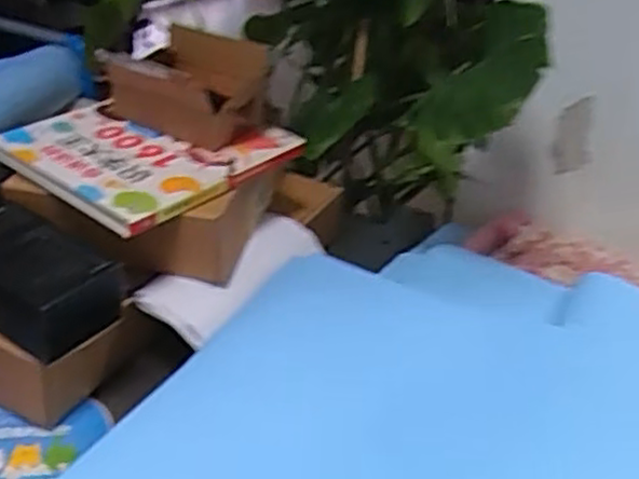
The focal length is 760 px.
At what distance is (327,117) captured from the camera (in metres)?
1.224

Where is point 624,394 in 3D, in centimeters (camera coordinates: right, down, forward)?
(29.1, 14.7, 75.9)

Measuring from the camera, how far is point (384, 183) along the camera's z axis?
1493 millimetres

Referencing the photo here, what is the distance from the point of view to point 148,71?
879 millimetres

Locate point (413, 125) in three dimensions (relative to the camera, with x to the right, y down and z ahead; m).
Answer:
(0.115, -0.140, 0.934)

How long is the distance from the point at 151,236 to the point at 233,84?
280 mm

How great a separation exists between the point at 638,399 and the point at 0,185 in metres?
0.703

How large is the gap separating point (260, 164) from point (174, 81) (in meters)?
0.141

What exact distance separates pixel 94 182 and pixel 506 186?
2.127 ft

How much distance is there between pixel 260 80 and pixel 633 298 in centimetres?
52.3

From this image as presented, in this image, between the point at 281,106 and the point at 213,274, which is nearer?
the point at 213,274

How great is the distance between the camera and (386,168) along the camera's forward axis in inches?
57.52

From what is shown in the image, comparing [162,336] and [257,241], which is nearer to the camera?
[162,336]

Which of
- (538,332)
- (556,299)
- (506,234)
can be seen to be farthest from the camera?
(506,234)

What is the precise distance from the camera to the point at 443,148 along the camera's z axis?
4.337 feet

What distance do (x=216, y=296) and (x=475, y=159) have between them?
0.513 m

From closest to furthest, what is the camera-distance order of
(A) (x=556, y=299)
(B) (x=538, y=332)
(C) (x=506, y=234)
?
(B) (x=538, y=332) < (A) (x=556, y=299) < (C) (x=506, y=234)

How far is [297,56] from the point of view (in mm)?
1144

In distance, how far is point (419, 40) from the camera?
136.1cm

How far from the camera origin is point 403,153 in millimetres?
1412

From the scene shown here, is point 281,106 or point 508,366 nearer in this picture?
point 508,366

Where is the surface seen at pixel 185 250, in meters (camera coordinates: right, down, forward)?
(-0.150, 0.012, 0.849)

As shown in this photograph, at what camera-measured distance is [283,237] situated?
95.4 cm
